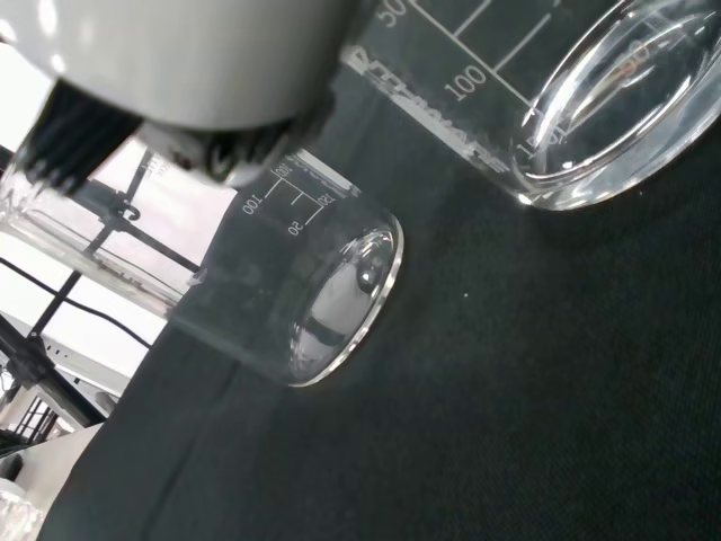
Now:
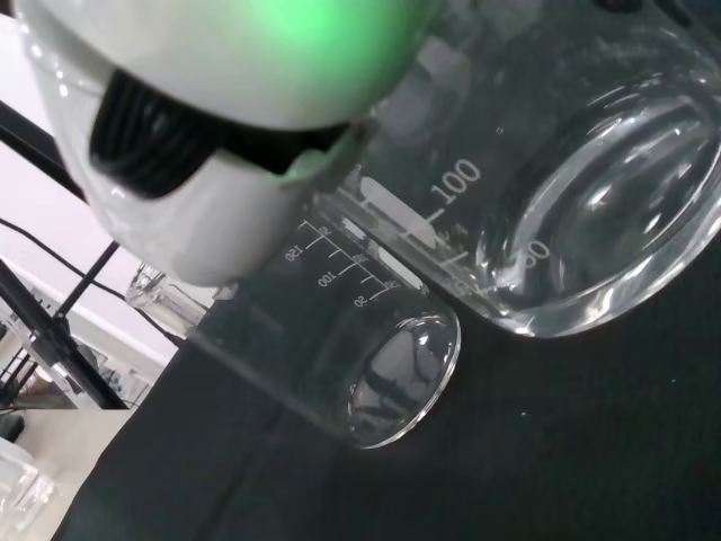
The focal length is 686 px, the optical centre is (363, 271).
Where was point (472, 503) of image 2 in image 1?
[408, 406]
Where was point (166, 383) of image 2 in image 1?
[135, 384]
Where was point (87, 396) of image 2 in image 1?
[70, 417]
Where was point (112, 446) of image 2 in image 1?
[84, 457]
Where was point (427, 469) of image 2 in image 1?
[365, 386]
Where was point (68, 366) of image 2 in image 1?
[46, 387]
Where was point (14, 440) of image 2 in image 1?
[13, 479]
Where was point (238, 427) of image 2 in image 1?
[194, 405]
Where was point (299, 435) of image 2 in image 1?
[247, 394]
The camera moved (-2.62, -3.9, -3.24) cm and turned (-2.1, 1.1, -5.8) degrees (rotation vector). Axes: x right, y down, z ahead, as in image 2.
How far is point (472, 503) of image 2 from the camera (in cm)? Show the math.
In image 1: (408, 406)
Lens distortion: small
Without the rotation = (408, 406) rotated by (2.1, -1.1, 5.8) degrees = (382, 383)
Disparity in y = 383 - 503 = -120 px
Pixels from centre = 383 - 271 = 112 px
Depth = (focal length * move down - pixels from centre * move ahead) / disparity = (686 * (-3.9) - 112 * (-3.24)) / (-120) = (-2675.4 - (-362.88)) / (-120) = -2312.52 / (-120) = 19.3 cm
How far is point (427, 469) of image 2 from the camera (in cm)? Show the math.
In image 1: (365, 386)
Lens distortion: small
Without the rotation = (365, 386) rotated by (2.1, -1.1, 5.8) degrees = (342, 359)
Disparity in y = 359 - 469 = -110 px
Pixels from centre = 359 - 271 = 88 px
Depth = (focal length * move down - pixels from centre * move ahead) / disparity = (686 * (-3.9) - 88 * (-3.24)) / (-110) = (-2675.4 - (-285.12)) / (-110) = -2390.28 / (-110) = 21.7 cm
